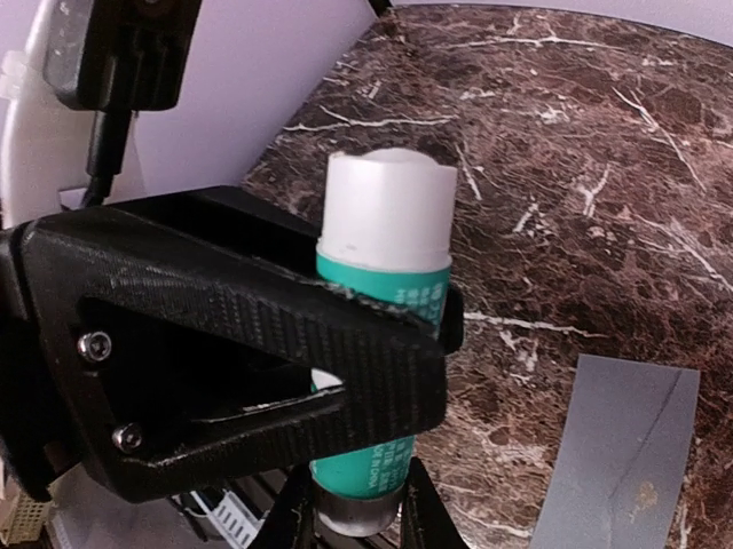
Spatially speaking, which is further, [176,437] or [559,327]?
[559,327]

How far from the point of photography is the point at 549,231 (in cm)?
33.5

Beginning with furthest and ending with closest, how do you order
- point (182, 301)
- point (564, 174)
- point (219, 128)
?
1. point (219, 128)
2. point (564, 174)
3. point (182, 301)

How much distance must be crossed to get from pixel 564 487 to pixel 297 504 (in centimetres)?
26.5

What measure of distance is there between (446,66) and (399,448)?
0.550 meters

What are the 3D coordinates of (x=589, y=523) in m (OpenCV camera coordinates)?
(0.175, 0.186, 0.217)

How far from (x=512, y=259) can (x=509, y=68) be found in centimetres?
28.4

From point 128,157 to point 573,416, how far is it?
32.0 centimetres

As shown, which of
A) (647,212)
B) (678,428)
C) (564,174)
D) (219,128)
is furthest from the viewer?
(219,128)

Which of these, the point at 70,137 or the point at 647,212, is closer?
the point at 70,137

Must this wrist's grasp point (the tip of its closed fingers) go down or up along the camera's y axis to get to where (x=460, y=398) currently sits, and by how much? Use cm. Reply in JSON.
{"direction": "down", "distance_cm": 5.2}

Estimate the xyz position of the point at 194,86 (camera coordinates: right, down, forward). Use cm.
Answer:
(-23.9, -27.9, 50.2)

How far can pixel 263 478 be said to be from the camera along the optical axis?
356 millimetres

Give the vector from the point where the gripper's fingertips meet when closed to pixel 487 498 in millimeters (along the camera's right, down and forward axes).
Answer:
(104, 125, 171)

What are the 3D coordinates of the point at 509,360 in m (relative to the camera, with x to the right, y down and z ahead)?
(0.128, 0.072, 0.306)

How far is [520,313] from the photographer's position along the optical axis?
1.043 ft

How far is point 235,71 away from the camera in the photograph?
0.540 m

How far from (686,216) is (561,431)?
0.229m

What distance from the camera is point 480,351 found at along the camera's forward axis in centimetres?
32.1

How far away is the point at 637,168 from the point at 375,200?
387mm

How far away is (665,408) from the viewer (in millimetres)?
225

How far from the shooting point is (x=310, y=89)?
65.2 centimetres

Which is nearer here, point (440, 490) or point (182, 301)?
point (182, 301)

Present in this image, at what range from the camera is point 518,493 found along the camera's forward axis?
25.6 centimetres

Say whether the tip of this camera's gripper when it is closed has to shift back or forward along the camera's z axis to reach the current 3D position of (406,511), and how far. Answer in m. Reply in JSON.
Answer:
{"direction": "back", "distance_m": 0.017}

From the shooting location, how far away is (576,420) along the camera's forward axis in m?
0.257

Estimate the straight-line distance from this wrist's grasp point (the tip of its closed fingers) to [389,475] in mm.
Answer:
22
